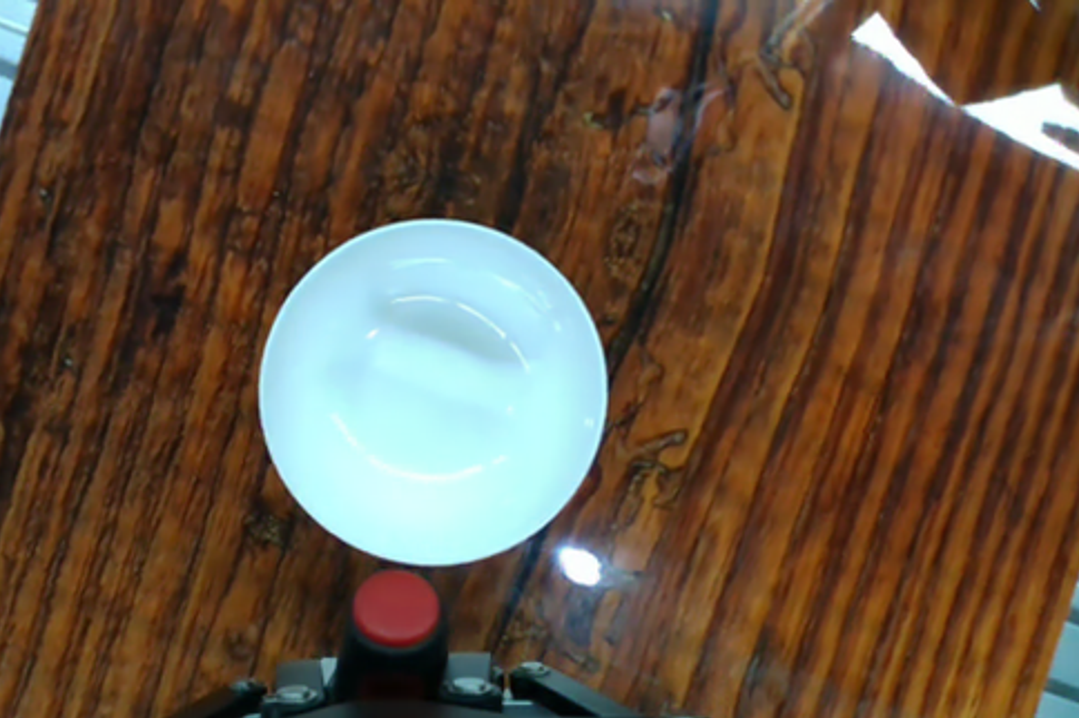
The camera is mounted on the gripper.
> Tell me the distance from the viewpoint to the white bowl. [cm]
50.9 cm
> Looking at the white bowl, how wide is it in cm?
15.4 cm
